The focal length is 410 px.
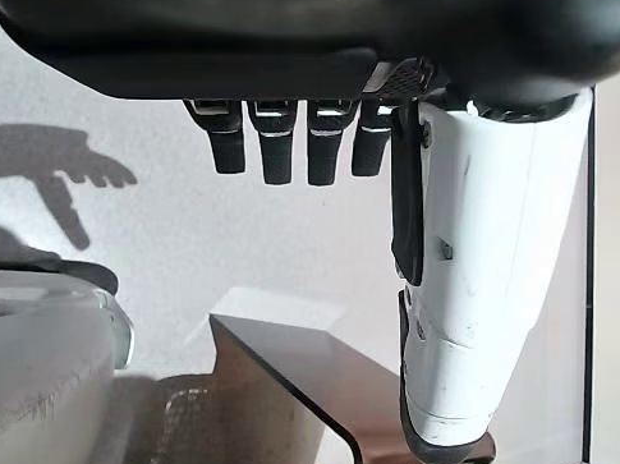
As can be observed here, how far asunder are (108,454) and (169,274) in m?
0.241

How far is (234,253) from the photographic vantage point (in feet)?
2.221

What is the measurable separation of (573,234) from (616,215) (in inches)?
7.78

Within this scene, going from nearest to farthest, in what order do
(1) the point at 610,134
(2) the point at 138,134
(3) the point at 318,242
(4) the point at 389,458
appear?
(4) the point at 389,458 → (2) the point at 138,134 → (3) the point at 318,242 → (1) the point at 610,134

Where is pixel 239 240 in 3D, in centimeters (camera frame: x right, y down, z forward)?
(-11.8, 1.5, 68.3)

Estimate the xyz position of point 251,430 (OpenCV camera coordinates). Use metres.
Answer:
(-0.097, 0.323, 0.689)

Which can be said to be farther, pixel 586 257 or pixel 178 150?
pixel 586 257

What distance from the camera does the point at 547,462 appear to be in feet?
4.617

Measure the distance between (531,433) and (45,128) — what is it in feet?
5.018

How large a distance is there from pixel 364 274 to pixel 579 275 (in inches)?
48.97

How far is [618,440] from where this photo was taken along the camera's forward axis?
1610 mm

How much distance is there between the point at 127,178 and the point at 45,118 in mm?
120

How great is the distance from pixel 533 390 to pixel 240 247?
118.6 centimetres

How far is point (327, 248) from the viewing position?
0.809 metres

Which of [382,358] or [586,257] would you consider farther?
[586,257]

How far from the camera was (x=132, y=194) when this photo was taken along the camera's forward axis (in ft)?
1.884

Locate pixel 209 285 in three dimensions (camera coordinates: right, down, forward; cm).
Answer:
(-15.9, 8.4, 64.7)

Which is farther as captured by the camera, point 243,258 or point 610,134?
point 610,134

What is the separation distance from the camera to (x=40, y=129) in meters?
0.505

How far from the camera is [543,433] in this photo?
1.403 metres

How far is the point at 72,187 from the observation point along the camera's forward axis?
52.7cm

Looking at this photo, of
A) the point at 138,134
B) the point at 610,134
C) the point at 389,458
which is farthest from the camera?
the point at 610,134

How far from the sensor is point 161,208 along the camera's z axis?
0.601 meters
